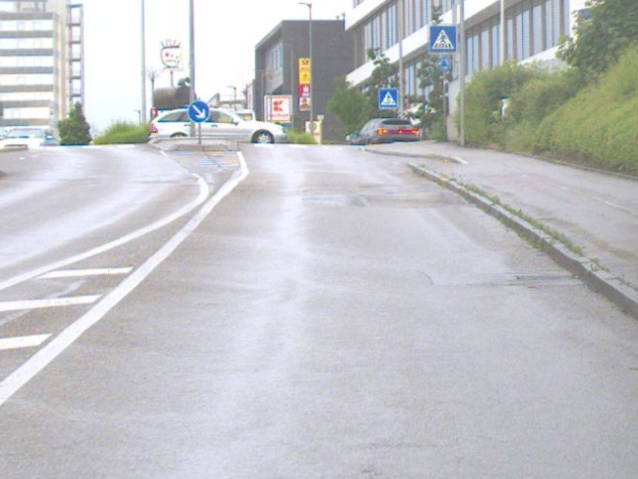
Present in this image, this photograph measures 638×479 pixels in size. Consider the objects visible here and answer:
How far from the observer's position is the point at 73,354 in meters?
18.9

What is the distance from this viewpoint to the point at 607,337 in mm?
20752

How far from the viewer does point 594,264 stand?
2910cm

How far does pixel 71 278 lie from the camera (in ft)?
85.6

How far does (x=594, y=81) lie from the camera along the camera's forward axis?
2977 inches

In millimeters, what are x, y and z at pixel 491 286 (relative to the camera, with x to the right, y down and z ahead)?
(1327, 360, 25779)

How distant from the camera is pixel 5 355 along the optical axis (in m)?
18.7

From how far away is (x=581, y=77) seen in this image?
250 ft

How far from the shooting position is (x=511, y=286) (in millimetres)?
26148

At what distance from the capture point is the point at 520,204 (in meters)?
42.2
